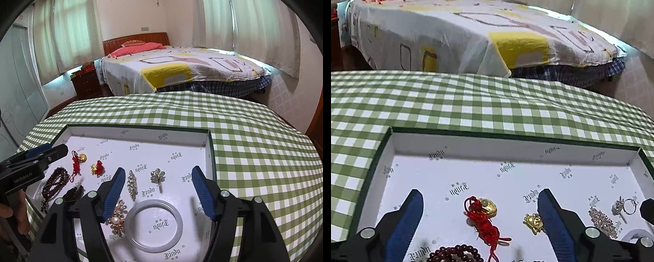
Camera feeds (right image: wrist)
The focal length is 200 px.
From the lens, the spot at pixel [509, 36] is about 44 centimeters away.
Along the camera's viewing axis, the bed near [481, 29] is 44 centimeters out.
Comparing the small gold charm near [534, 222] with the shallow white box near [513, 150], the nearer to the camera is the small gold charm.
The spot at pixel [394, 139] has a depth from the camera of 19 centimeters.
The spot at pixel [641, 118] lies at roughly 46 centimeters from the camera.
The spot at pixel [420, 257] is at a depth of 13 centimeters.
The range from the camera to the spot at pixel [402, 224] is 8 centimeters.
The camera sees the spot at pixel [481, 66] at a depth of 43 centimeters.
